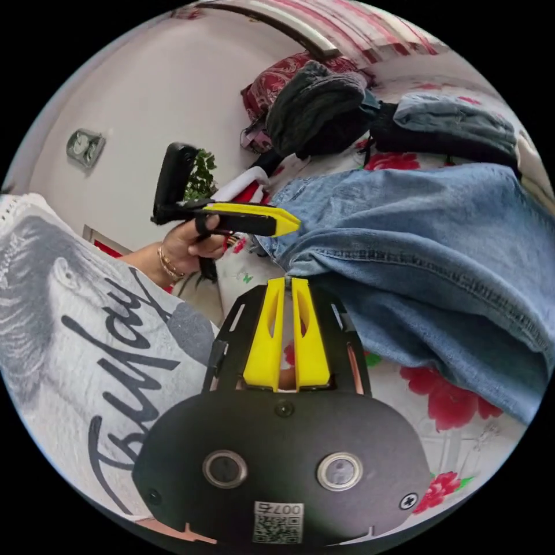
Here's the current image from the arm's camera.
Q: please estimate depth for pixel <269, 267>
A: about 400 millimetres
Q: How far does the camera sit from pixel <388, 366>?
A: about 147 millimetres
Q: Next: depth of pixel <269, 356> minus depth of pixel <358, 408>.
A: about 26 millimetres
